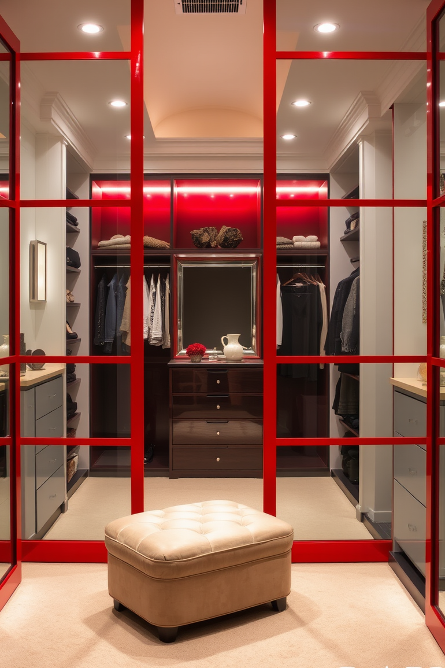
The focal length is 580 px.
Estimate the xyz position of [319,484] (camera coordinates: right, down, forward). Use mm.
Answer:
(452, 699, 2743)

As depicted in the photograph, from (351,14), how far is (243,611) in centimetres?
265

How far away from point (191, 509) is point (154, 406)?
2577 millimetres

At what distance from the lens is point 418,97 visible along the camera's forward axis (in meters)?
2.59

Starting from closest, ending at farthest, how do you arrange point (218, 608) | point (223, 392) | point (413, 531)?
1. point (218, 608)
2. point (413, 531)
3. point (223, 392)

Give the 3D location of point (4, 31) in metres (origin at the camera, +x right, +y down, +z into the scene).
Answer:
(-0.92, -1.28, 2.43)

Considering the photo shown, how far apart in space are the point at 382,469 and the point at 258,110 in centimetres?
360

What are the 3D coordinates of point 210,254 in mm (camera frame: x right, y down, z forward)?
(-109, -687, 5048)

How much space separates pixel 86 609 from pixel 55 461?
2.19 ft

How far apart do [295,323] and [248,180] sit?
278cm

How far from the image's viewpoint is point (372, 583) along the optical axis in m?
2.65

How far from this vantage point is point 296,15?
8.68 feet

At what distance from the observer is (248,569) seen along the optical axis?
229 centimetres

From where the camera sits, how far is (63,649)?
83.2 inches

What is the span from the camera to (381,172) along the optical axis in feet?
9.00

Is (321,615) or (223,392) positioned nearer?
(321,615)

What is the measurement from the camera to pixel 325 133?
275cm

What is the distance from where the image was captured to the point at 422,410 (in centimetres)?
257

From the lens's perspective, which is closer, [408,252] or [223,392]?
[408,252]

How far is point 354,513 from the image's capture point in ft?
9.40

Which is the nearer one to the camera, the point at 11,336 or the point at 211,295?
the point at 11,336

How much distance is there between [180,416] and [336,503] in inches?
80.2

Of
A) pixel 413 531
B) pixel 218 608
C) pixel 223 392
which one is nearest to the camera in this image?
pixel 218 608
